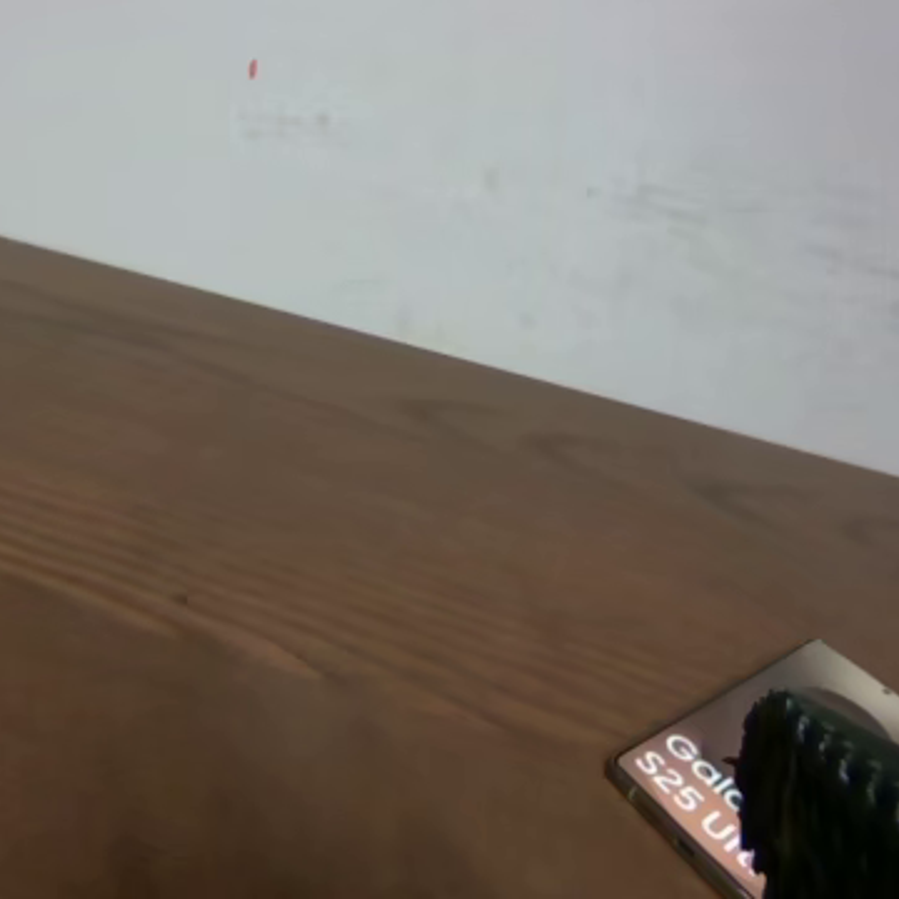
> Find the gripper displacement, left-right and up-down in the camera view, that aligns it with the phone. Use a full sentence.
The gripper is lined up with the phone once it moves 12.2 cm to the right and 17.3 cm down.
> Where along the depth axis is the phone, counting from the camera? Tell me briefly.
The phone lies at roughly 30.7 cm from the camera.
